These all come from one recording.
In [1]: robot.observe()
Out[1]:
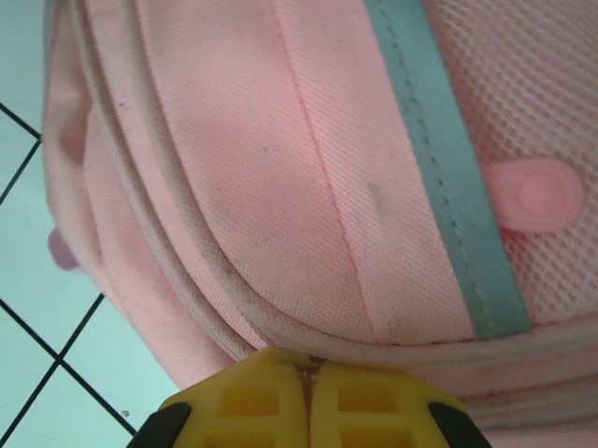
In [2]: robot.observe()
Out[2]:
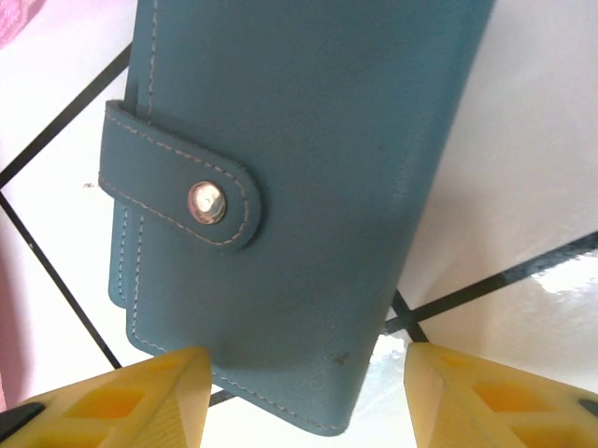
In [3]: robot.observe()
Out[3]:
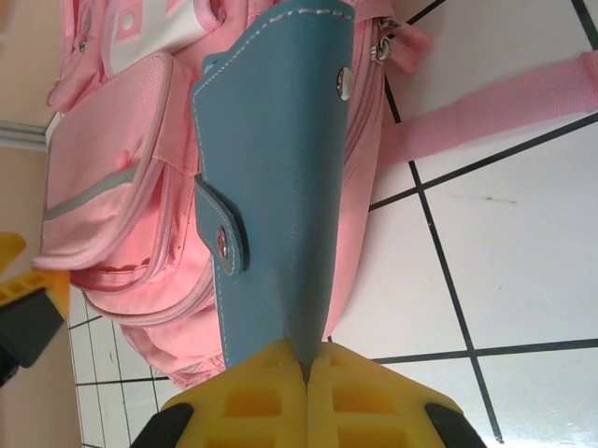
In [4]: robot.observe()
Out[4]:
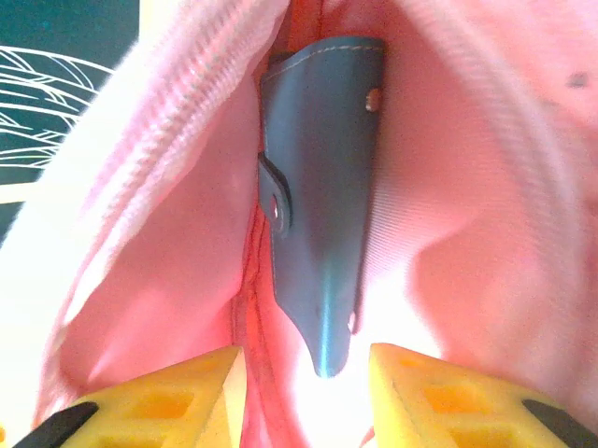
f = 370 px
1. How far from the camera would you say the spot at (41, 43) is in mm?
Depth: 385 mm.
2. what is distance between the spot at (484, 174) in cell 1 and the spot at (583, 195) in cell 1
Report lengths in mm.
Looks like 17 mm.
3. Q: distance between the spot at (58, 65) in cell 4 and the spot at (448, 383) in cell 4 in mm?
Somewhere around 498 mm.
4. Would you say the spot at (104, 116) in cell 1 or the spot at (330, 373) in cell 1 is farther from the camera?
The spot at (104, 116) in cell 1 is the farther one.
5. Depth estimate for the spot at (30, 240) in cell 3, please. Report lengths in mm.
Close to 736 mm.
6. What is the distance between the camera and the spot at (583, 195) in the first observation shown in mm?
That's 65 mm.
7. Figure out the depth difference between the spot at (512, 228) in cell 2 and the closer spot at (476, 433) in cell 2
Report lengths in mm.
About 28 mm further away.
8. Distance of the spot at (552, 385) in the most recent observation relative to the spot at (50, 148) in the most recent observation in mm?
Roughly 589 mm in a straight line.
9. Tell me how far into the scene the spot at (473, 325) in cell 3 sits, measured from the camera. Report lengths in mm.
Its depth is about 206 mm.
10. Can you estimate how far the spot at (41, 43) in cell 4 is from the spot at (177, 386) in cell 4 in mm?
~459 mm
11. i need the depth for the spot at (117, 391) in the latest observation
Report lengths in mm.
Approximately 67 mm.
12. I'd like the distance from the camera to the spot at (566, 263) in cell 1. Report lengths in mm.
About 67 mm from the camera.
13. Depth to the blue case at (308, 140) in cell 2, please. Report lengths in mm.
73 mm from the camera.
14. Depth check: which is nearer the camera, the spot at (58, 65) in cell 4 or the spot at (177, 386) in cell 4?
The spot at (177, 386) in cell 4, by the look of it.
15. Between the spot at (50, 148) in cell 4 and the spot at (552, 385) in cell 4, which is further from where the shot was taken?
the spot at (50, 148) in cell 4
